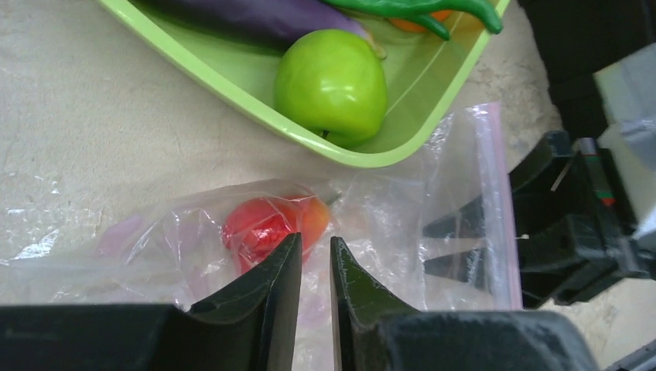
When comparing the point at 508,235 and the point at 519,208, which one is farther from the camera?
the point at 519,208

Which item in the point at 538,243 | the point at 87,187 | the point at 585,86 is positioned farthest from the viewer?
the point at 585,86

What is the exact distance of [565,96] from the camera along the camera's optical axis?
375mm

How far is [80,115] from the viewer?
0.207m

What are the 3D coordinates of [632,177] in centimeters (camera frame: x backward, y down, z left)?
(-16.1, -0.5, -14.6)

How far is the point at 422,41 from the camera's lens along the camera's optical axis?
30.2cm

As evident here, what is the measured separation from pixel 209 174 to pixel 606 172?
0.241m

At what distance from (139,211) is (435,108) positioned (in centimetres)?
20.6

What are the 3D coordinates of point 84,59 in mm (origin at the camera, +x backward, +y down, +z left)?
(-210, -81, 158)

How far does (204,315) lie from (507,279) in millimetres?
177

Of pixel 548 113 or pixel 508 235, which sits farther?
pixel 548 113

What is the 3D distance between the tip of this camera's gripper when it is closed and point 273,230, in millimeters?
62

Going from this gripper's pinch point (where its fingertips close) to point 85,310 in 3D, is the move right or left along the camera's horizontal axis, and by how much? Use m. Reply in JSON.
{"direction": "left", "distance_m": 0.017}

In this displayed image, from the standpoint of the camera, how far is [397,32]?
30.2cm

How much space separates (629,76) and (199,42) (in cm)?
24.3

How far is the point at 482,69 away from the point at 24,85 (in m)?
0.382

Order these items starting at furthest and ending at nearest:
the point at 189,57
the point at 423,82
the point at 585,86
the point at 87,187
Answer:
the point at 585,86, the point at 423,82, the point at 87,187, the point at 189,57

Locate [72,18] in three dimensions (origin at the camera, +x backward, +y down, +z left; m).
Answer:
(-0.209, -0.106, 0.164)

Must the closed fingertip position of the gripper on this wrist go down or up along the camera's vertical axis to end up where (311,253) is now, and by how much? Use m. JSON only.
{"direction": "down", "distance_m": 0.026}

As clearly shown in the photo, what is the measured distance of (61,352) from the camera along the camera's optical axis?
0.030 metres

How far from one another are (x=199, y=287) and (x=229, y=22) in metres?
0.178

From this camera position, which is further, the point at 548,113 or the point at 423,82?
the point at 548,113

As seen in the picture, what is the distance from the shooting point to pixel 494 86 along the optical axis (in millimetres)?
358

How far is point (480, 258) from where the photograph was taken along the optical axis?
20.5 cm

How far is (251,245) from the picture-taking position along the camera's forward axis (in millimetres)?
200

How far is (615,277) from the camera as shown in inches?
6.72

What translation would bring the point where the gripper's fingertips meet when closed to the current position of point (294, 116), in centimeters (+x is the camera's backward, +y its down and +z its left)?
(-5.6, -6.8, 1.6)
